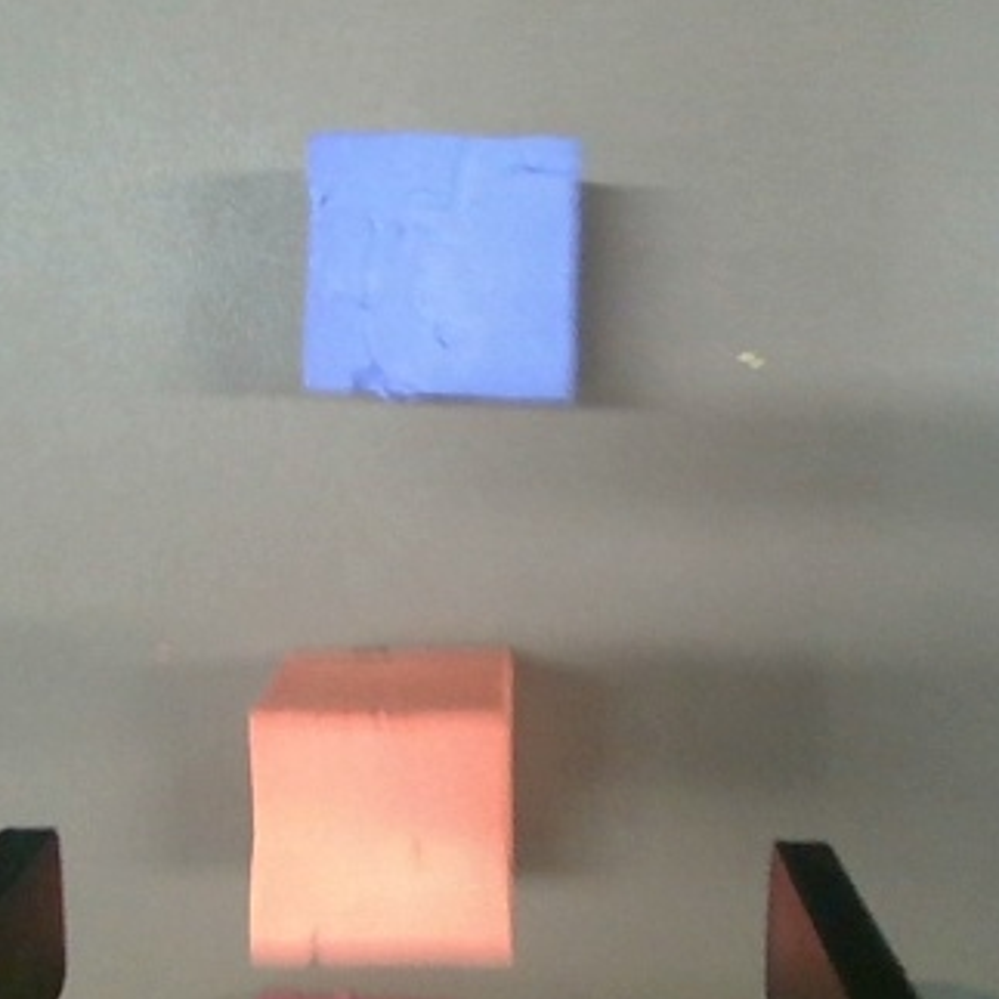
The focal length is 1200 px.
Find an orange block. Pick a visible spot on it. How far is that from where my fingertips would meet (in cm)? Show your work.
Where the fingertips would meet: at (416, 905), depth ≈ 16.4 cm
Orange block: at (375, 746), depth ≈ 28.3 cm
Ahead = object depth - fingertip depth = 28.3 - 16.4 = 11.9 cm
Right of the fingertips ≈ -1.7 cm
Down from the fingertips ≈ 0.7 cm
Distance = √(ahead² + right² + down²) = √(11.9² + (-1.7)² + 0.7²) = 12.0 cm
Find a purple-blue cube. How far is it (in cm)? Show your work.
Position in the image: (443, 236)
Edges: (309, 263), (575, 270)
Size in pixels = √((575 - 309)² + (270 - 263)²) = 266 px
Real size ≈ 6.1 cm
Distance from the camera = focal length × real size / size in pixels = 1200 × 6.1 / 266 = 27.5 cm
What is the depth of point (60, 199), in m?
0.327
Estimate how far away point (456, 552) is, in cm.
33.7
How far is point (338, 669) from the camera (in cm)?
32.5
